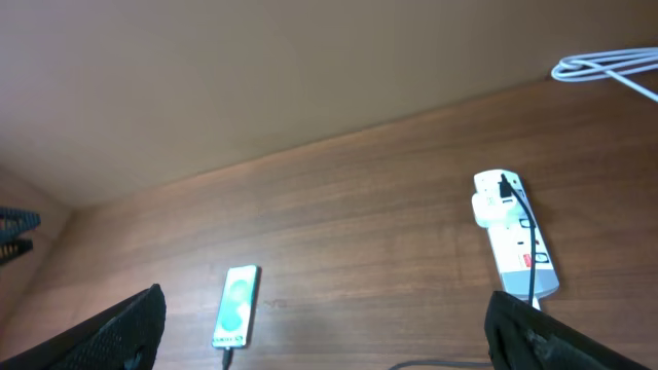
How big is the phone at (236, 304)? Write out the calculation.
Actual size ~ 14.2 cm
Endpoints: (230, 347), (243, 266)
Size in pixels = sqrt((243 - 230)**2 + (347 - 266)**2) = 82 px
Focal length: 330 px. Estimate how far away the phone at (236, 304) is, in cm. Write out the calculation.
Distance from the camera = focal length * actual size / size in pixels = 330 * 14.2 / 82 = 57.1 cm
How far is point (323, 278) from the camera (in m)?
0.574
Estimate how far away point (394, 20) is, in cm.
57.0
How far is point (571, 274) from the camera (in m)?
0.436
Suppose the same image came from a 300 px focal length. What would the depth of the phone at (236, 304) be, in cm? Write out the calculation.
Distance from the camera = focal length * actual size / size in pixels = 300 * 14.2 / 82 = 52.0 cm
